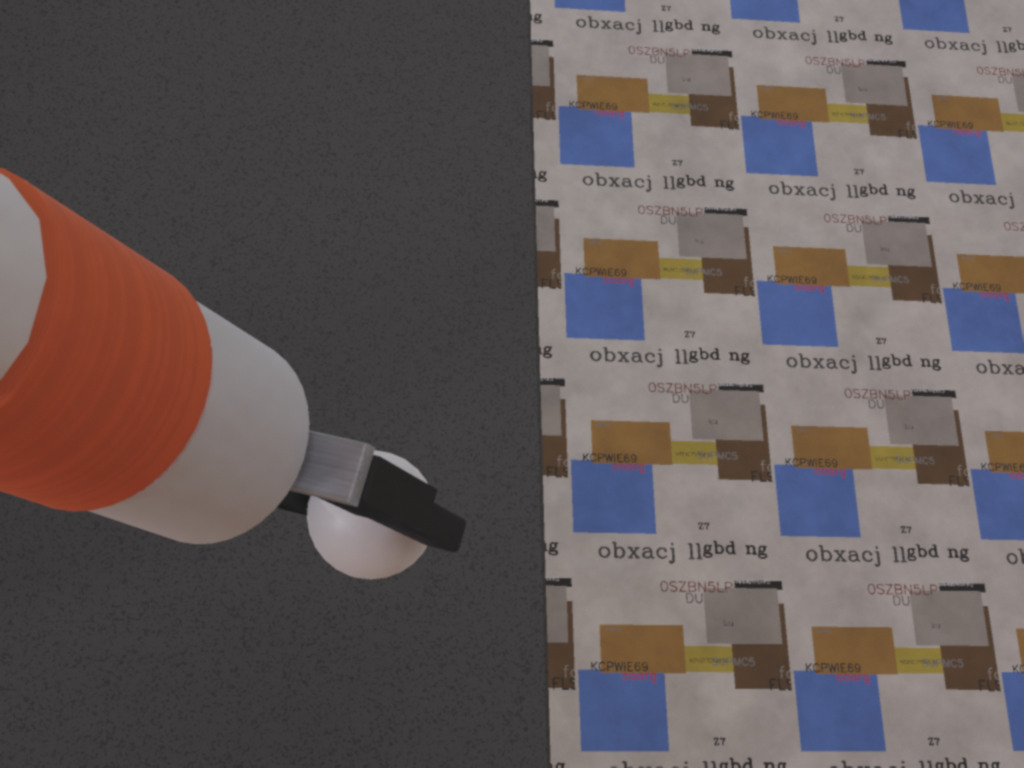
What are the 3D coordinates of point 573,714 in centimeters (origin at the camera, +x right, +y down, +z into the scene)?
(5.8, 31.4, 131.3)

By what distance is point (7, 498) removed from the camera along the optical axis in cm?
62.4

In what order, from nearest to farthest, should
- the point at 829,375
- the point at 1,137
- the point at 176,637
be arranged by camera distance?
1. the point at 176,637
2. the point at 1,137
3. the point at 829,375

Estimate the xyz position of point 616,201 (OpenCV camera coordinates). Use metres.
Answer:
(0.116, -0.203, 1.537)

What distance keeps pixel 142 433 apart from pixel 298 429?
0.065 metres

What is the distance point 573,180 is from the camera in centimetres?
154.1

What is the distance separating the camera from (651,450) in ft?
4.681

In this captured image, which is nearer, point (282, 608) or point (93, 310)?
point (93, 310)

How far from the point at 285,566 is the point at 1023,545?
1.030 meters

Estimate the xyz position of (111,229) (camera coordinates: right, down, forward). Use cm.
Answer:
(-19.7, -7.6, 68.1)

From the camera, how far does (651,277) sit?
1.505 metres

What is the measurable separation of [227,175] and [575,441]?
0.768 metres

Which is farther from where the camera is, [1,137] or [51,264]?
[1,137]

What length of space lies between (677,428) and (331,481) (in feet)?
3.624

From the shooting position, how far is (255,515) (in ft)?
1.165

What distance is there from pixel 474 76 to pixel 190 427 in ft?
1.535

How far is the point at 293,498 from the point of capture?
457mm

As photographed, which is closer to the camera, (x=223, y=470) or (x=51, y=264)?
(x=51, y=264)

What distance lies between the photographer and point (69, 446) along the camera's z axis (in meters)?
0.283

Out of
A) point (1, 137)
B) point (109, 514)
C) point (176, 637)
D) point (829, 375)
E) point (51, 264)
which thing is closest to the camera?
point (51, 264)

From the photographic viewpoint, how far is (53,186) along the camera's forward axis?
27.03 inches

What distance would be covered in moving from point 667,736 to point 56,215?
3.709 feet

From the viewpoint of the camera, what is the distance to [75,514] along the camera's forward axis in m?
0.625
